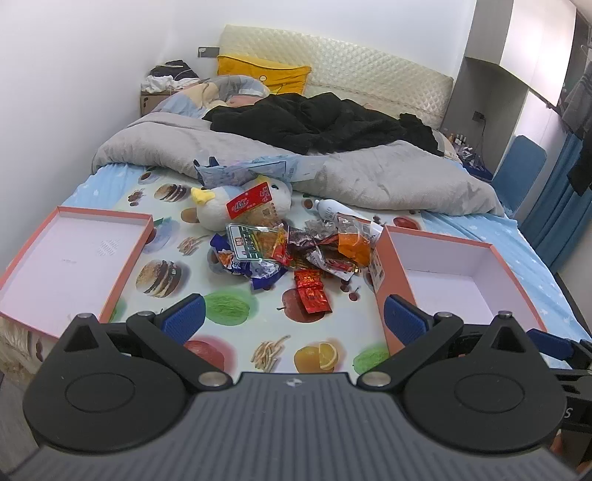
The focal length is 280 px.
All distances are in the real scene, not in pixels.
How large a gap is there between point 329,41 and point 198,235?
5.992ft

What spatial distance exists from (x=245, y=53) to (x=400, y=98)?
1.234 meters

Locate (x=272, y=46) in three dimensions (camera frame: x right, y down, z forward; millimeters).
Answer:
(-167, -1354, 1684)

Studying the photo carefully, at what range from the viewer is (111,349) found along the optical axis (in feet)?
0.203

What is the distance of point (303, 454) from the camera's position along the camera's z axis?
0.125 feet

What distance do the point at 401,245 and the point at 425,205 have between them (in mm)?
320

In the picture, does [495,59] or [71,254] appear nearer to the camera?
[71,254]

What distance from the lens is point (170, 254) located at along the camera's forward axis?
1.788ft

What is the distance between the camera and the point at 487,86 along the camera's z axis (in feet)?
5.546

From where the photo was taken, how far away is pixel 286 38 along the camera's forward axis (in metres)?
1.655

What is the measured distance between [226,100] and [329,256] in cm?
123.2

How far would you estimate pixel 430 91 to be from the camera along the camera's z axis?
1.825m

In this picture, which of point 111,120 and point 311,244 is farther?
point 111,120

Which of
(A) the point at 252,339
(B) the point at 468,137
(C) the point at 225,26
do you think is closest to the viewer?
(A) the point at 252,339

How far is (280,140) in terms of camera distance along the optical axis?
0.896 metres

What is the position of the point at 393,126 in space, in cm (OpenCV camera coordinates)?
(41.5, -44.8, 106.2)

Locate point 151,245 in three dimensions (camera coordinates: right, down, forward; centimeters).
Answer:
(-31.9, 2.9, 55.2)

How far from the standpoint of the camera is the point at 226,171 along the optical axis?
0.606 meters

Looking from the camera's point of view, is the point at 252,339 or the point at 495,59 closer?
the point at 252,339

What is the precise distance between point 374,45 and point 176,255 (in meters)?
2.062

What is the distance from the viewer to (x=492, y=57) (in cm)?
127.5

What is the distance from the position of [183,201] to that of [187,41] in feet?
6.097

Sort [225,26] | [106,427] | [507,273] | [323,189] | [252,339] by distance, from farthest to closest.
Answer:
[225,26], [323,189], [507,273], [252,339], [106,427]
